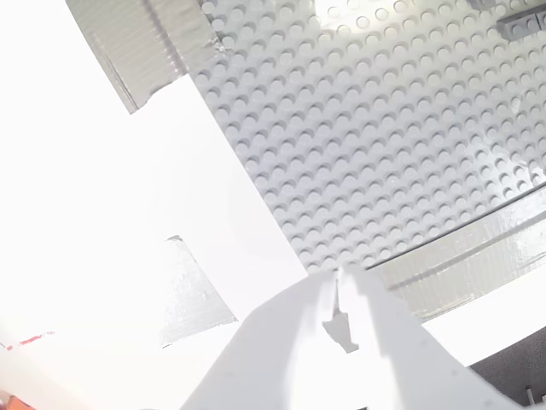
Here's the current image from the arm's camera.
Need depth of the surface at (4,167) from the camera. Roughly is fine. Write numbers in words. one hundred eighty-nine millimetres
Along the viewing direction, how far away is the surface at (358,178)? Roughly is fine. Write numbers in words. one hundred ninety-four millimetres
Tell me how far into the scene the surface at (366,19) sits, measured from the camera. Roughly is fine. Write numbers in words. one hundred sixty-four millimetres
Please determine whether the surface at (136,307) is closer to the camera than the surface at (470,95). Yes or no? no
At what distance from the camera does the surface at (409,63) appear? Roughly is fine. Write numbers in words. one hundred seventy-three millimetres
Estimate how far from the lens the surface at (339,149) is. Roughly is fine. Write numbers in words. one hundred eighty-seven millimetres
